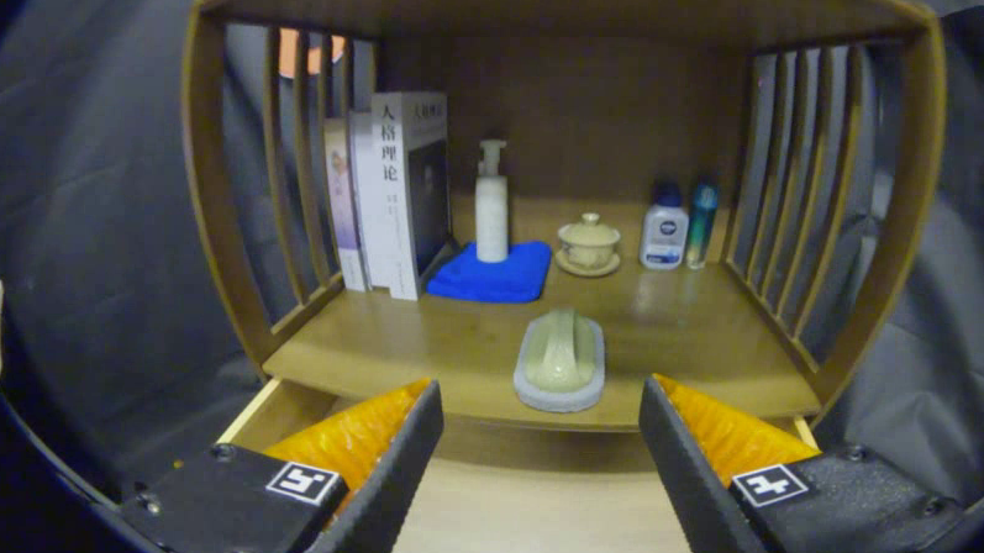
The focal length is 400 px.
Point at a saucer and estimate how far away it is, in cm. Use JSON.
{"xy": [564, 263], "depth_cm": 54.8}
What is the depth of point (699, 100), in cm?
49.8
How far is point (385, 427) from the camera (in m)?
0.103
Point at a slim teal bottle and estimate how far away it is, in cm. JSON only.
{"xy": [701, 226], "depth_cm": 54.3}
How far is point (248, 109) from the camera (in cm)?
85.3
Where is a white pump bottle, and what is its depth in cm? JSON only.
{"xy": [493, 183], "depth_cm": 53.0}
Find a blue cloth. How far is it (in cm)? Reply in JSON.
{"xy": [475, 282], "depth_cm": 48.4}
